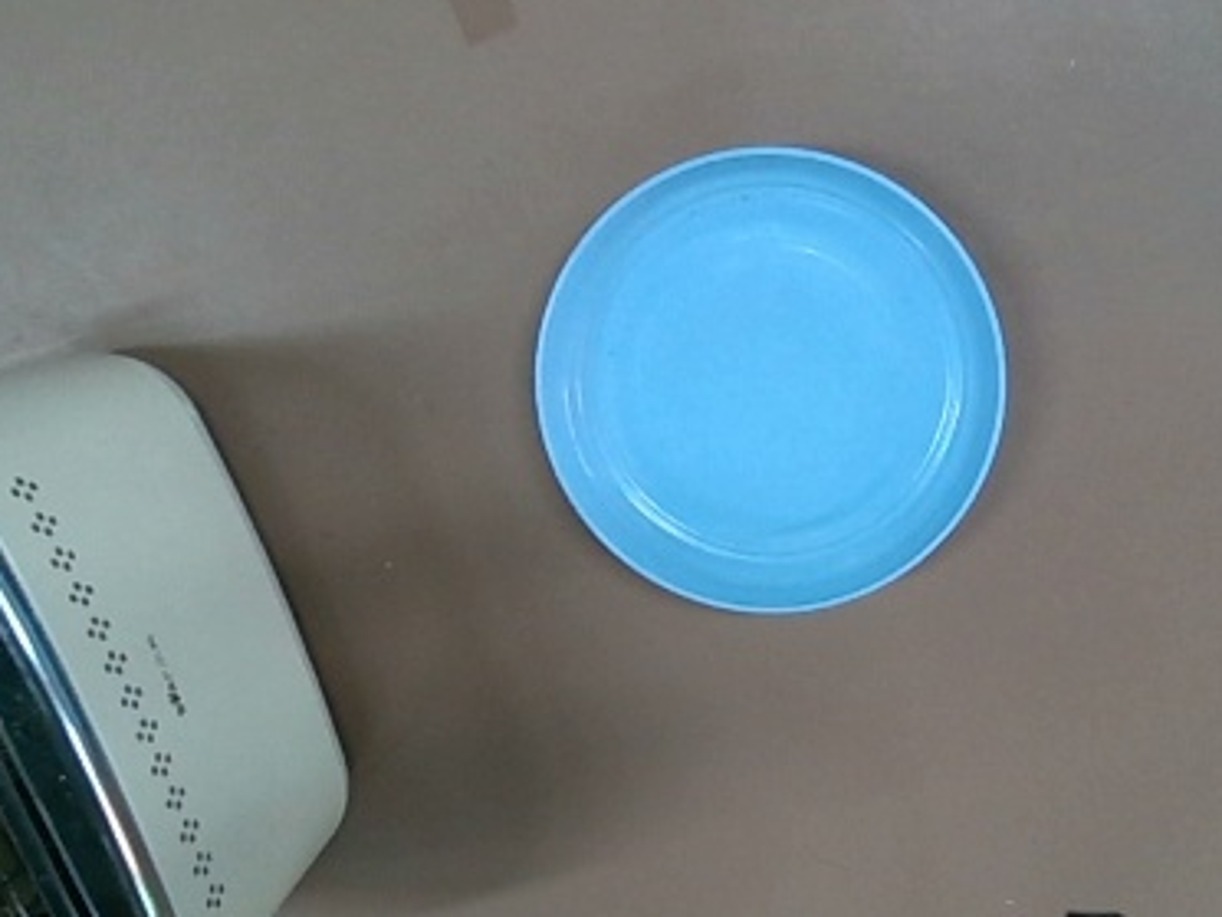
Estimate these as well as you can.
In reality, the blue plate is 20.1 cm wide.
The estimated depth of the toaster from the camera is 44.4 cm.
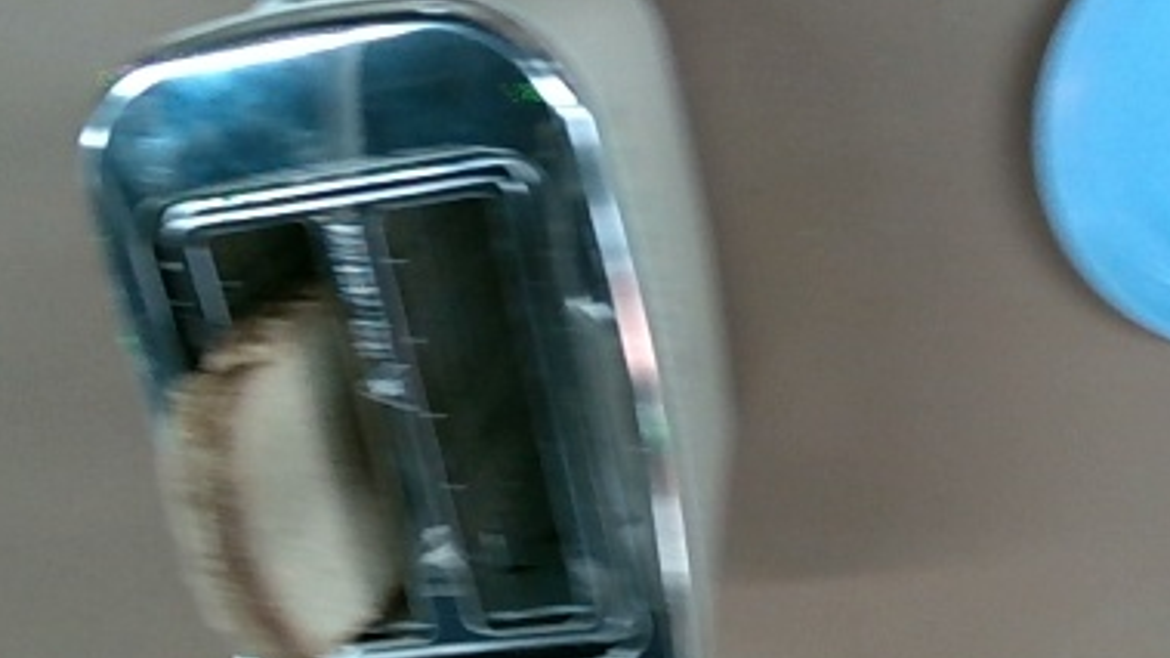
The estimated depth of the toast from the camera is 33.3 cm.
